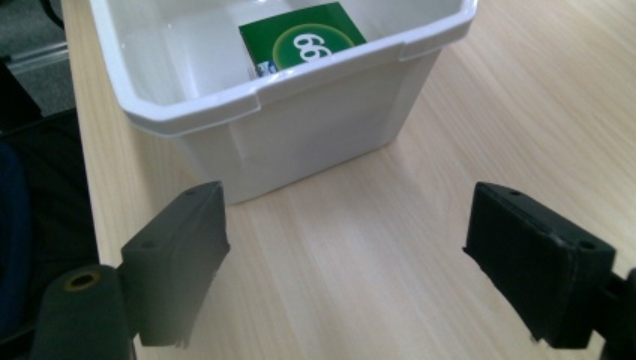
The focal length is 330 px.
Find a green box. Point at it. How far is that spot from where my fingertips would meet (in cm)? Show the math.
Where the fingertips would meet: pixel (343, 198), depth ≈ 11.2 cm
Green box: pixel (299, 36), depth ≈ 21.4 cm
Forward = object depth − fingertip depth = 21.4 − 11.2 = 10.2 cm
Right of the fingertips ≈ -2.1 cm
Down from the fingertips ≈ -10.1 cm
Straight-line distance = √(forward² + right² + down²) = √(10.2² + (-2.1)² + (-10.1)²) = 14.5 cm
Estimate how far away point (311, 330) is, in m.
0.219
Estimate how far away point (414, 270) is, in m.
0.236
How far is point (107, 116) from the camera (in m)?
0.286
